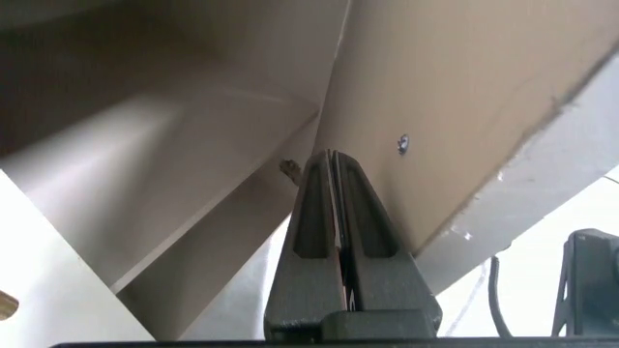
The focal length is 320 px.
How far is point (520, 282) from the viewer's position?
2.395 ft

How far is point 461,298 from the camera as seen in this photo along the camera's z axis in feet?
2.514

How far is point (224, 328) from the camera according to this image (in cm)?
65.7

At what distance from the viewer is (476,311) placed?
741 mm

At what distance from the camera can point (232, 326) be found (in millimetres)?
663

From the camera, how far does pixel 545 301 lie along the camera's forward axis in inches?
28.06

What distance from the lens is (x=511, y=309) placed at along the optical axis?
714 mm
